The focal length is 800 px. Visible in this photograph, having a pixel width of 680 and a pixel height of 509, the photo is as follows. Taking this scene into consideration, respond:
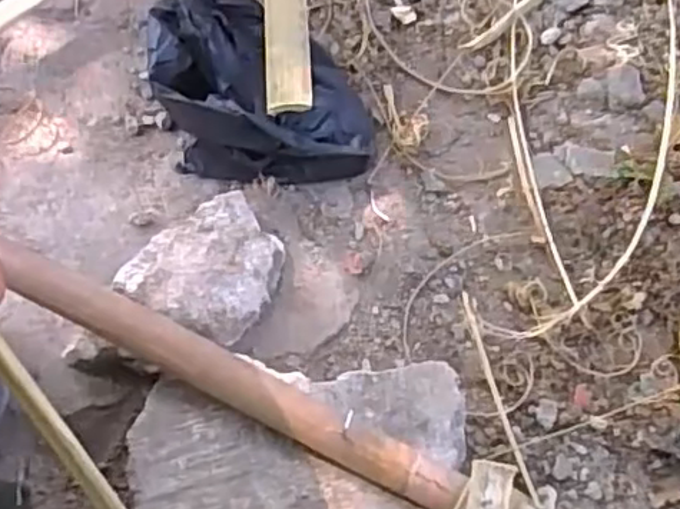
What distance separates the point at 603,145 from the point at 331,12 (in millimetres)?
309

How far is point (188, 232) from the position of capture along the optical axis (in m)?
0.666

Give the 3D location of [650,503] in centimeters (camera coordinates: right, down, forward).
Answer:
(25.8, 20.7, 66.9)

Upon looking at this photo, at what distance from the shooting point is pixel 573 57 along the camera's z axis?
80.1cm

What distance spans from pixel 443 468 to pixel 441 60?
1.351ft

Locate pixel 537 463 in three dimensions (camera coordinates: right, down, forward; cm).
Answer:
(16.4, 17.4, 67.1)

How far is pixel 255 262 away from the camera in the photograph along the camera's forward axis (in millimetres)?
669

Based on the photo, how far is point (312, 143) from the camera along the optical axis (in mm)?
707

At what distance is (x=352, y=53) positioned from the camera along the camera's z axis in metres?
0.806

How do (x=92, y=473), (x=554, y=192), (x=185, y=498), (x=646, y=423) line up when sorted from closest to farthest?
(x=92, y=473) → (x=185, y=498) → (x=646, y=423) → (x=554, y=192)

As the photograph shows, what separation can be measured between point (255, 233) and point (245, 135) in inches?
3.46

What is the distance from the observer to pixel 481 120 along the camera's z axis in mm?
788

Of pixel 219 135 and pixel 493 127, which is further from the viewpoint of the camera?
pixel 493 127

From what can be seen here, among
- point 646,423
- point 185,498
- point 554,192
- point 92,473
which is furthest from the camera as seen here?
point 554,192

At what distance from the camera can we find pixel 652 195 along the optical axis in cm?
75.0

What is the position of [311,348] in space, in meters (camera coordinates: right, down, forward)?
(-0.024, 0.079, 0.687)

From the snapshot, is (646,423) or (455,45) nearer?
(646,423)

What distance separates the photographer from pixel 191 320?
0.638 meters

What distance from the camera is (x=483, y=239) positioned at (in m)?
0.745

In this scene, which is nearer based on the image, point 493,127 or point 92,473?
point 92,473

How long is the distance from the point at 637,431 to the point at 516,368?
11.4cm

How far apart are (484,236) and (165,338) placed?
31.1 centimetres

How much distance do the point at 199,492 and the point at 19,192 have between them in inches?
12.73
